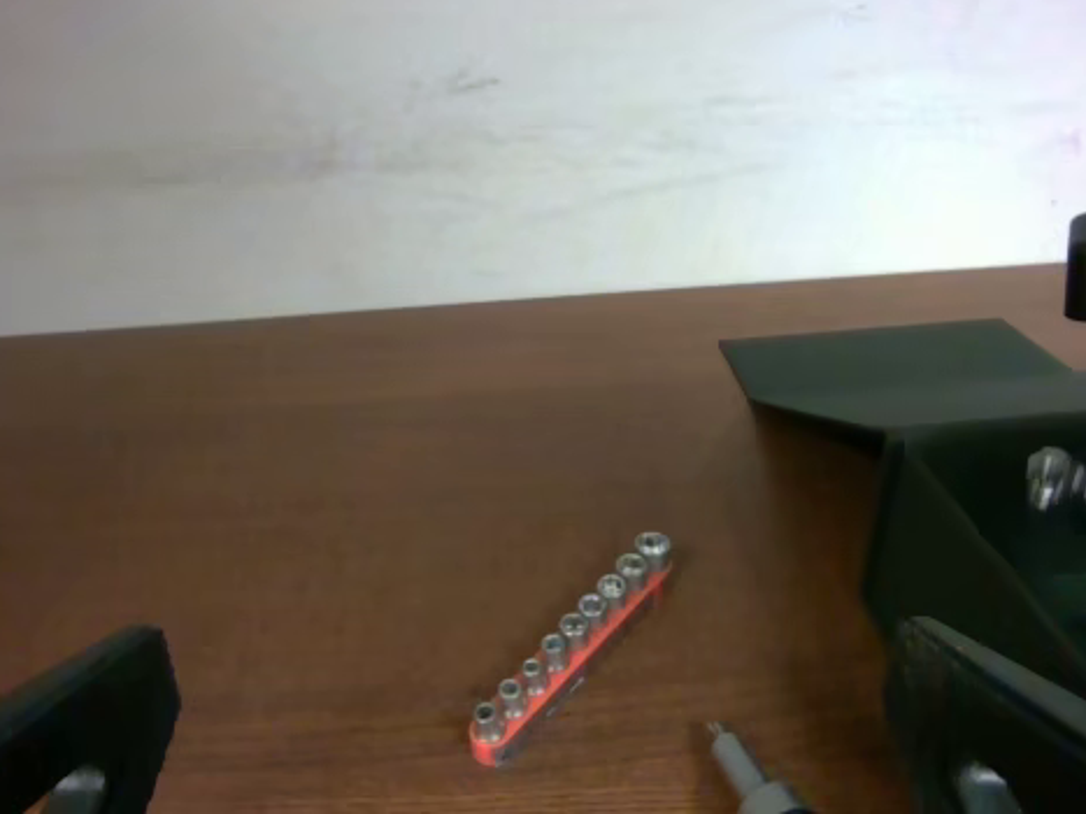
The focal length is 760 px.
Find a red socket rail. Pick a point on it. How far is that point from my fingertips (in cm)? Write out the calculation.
Where the fingertips would meet: at (525, 663), depth: about 9.5 cm
Red socket rail: at (629, 591), depth: about 31.9 cm
Forward = object depth - fingertip depth = 31.9 - 9.5 = 22.4 cm
Right of the fingertips: about 4.1 cm
Down from the fingertips: about 4.9 cm
Straight-line distance = sqrt(forward^2 + right^2 + down^2) = sqrt(22.4^2 + 4.1^2 + 4.9^2) = 23.3 cm
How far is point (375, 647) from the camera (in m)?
0.32
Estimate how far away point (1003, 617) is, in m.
0.23
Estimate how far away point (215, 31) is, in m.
0.53
